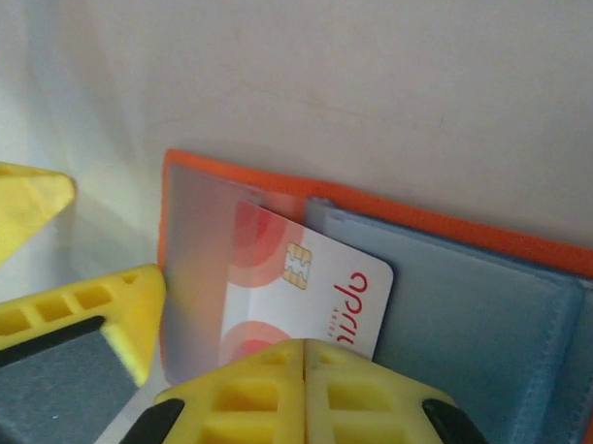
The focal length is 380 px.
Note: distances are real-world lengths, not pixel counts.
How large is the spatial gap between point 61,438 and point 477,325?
0.12m

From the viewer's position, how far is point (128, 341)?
0.12 meters

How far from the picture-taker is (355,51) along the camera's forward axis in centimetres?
9.7

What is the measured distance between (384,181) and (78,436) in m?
0.12

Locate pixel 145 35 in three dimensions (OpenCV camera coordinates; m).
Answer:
(-0.060, -0.074, 0.150)

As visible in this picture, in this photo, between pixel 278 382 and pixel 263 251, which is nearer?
pixel 278 382

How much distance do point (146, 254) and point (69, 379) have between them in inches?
2.71

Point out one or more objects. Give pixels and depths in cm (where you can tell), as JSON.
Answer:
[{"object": "clear pocket", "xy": [198, 269]}, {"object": "card holder", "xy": [223, 175], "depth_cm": 13.2}, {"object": "blue-grey pocket", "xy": [465, 309], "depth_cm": 8.5}, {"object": "credit card", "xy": [319, 284], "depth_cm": 11.1}]

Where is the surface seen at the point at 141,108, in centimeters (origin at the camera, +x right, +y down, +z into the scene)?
(-6.5, -4.8, 15.8)

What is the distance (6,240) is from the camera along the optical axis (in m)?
0.19

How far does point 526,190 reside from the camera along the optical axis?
78mm

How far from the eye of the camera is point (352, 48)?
0.10 m

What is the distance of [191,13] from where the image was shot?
132mm

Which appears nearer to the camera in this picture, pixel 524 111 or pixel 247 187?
pixel 524 111

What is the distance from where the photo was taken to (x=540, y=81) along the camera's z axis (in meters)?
0.07

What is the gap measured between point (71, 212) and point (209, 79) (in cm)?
13.4

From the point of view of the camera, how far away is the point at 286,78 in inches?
4.38

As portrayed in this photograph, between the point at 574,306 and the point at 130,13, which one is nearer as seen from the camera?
the point at 574,306
